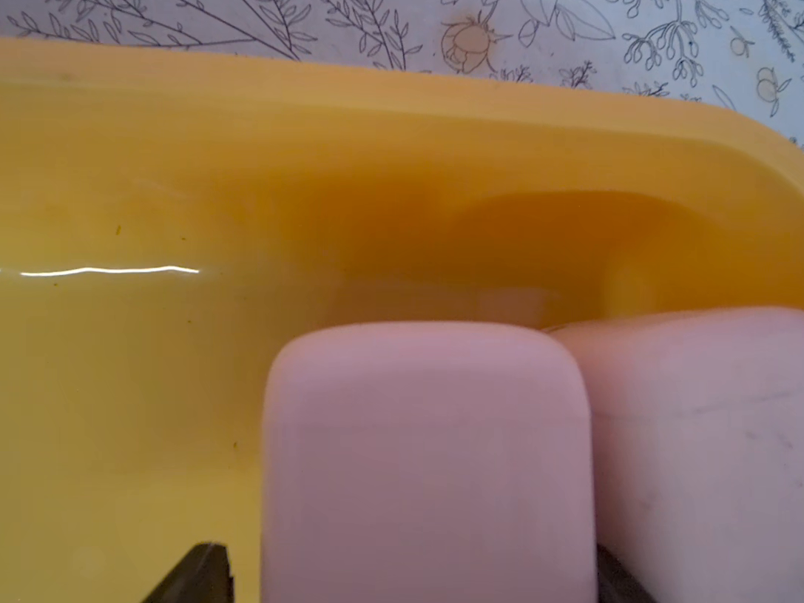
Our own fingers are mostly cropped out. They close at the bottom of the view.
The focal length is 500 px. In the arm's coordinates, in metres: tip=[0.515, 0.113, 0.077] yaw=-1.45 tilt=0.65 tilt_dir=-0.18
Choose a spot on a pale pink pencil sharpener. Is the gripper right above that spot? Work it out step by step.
Pale pink pencil sharpener: pixel (426, 499)
Going straight down, the gripper lands at: (393, 579)
Offset right in the image ≈ -0.001 m
Offset up in the image ≈ 0.018 m
Image right, in the arm's axes = (cos(yaw), sin(yaw)) = (cos(-1.45), sin(-1.45)) = (0.121, -0.993)
Image up, in the arm's axes = (-sin(yaw), cos(yaw)) = (0.993, 0.121)
Move = offset right * image right + offset up * image up = -0.001 * (0.121, -0.993) + 0.018 * (0.993, 0.121) = (0.018, 0.003) m
New position = tip + move = (0.515, 0.113) + (0.018, 0.003) = (0.533, 0.116) m
Length of the move = sqrt(0.018^2 + 0.003^2) = 0.018 m
Lined up (within 0.02 m)? 0.018 < 0.02, so yes
